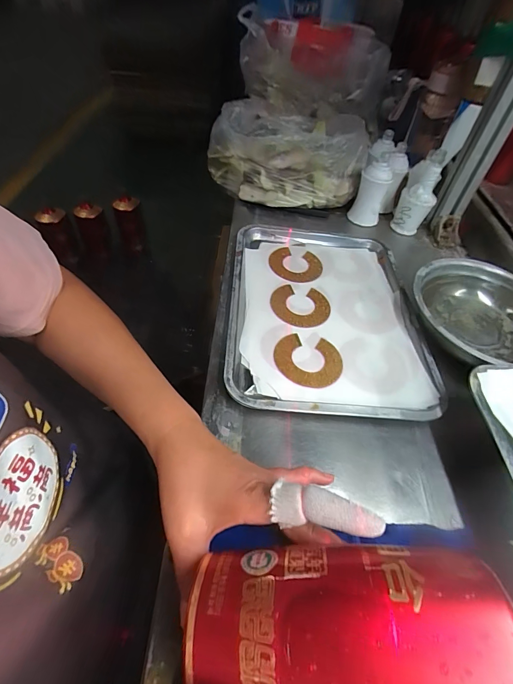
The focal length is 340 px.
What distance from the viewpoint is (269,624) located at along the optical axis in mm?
177

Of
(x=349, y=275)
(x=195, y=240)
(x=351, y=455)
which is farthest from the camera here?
(x=195, y=240)

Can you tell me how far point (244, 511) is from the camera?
0.765ft

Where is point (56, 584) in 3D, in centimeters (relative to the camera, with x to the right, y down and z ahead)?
(-12.9, 15.6, 22.2)

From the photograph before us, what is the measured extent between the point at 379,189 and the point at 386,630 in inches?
26.15

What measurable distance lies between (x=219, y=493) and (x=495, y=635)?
162mm

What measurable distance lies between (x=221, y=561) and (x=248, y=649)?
49 millimetres

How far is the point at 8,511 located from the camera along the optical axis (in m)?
0.216

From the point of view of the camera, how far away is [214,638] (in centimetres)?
19.6

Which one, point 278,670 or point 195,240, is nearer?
point 278,670

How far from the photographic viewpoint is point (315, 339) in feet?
1.475

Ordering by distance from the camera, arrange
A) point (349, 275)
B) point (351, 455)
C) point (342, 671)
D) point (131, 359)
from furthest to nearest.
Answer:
point (349, 275) > point (351, 455) > point (131, 359) > point (342, 671)

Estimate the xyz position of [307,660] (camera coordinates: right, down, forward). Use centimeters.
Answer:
(2.5, 15.5, 16.7)

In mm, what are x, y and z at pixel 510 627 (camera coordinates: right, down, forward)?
(122, 137, 164)

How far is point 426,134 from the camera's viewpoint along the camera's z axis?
2.163 ft

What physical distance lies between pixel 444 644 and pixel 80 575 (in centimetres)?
22.1

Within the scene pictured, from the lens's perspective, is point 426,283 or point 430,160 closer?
point 426,283

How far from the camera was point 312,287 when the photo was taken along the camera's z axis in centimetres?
51.2

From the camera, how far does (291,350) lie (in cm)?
43.3

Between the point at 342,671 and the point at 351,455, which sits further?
the point at 351,455

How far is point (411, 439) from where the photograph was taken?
378mm

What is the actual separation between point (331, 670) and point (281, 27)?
123.7 cm

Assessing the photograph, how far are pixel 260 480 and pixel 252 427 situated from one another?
120 millimetres
